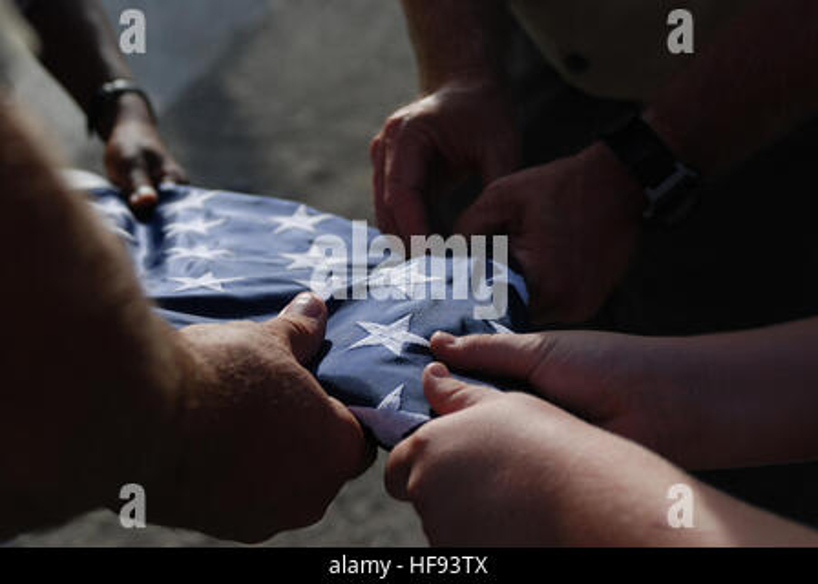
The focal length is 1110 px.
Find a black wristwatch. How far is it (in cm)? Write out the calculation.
Pixel: (654, 170)
Opposite edges: (619, 121), (685, 216)
Apparent size = √((685 − 619)² + (216 − 121)²) = 116 px
Real size ≈ 7.8 cm
Depth = focal length × real size / apparent size = 1110 × 7.8 / 116 = 74.6 cm
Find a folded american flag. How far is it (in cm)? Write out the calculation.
Pixel: (287, 265)
Opposite edges: (75, 185), (517, 327)
Apparent size = √((517 − 75)² + (327 − 185)²) = 464 px
Real size ≈ 29.5 cm
Depth = focal length × real size / apparent size = 1110 × 29.5 / 464 = 70.6 cm
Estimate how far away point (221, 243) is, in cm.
77.8
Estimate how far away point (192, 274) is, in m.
0.734
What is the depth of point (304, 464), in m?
0.587
